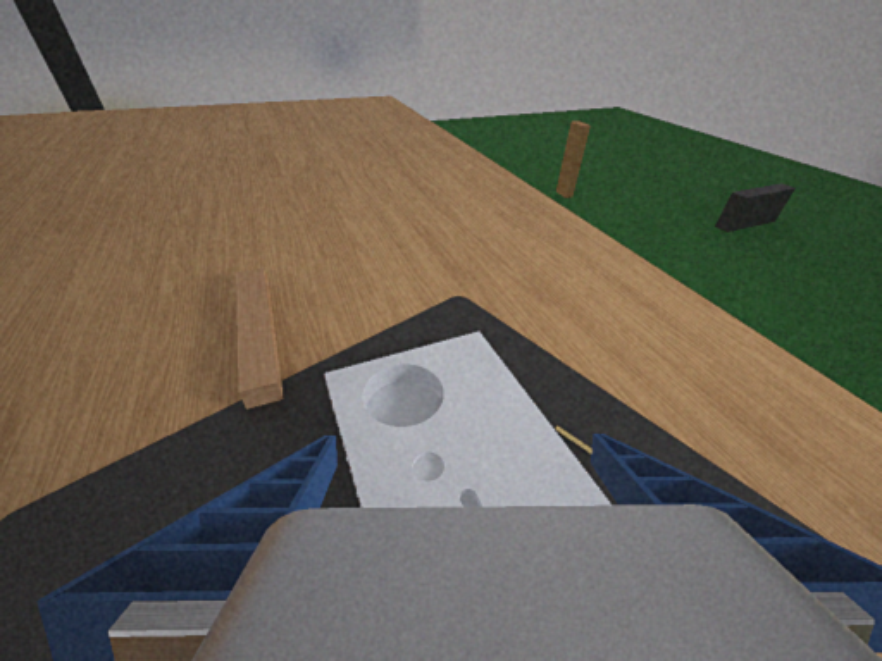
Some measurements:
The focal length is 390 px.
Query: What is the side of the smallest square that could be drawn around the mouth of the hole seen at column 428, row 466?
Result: About 1.8 cm
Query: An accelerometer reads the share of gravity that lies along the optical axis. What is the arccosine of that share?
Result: About 49°
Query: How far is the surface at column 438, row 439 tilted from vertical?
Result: About 90°
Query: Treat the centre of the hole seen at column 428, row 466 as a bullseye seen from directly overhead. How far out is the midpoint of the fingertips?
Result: About 4.9 cm
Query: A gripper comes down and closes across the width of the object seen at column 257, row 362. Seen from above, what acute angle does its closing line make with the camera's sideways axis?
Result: About 23°
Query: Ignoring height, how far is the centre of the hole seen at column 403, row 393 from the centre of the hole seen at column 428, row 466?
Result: About 5.6 cm
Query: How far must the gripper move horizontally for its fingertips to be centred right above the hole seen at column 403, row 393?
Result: About 10.5 cm
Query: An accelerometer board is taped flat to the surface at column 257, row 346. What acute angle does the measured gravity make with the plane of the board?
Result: About 90°
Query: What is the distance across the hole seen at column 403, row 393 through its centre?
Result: About 5.4 cm
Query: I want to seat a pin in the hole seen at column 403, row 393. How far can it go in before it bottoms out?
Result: About 1.8 cm
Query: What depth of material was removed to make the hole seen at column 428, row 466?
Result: About 0.4 cm
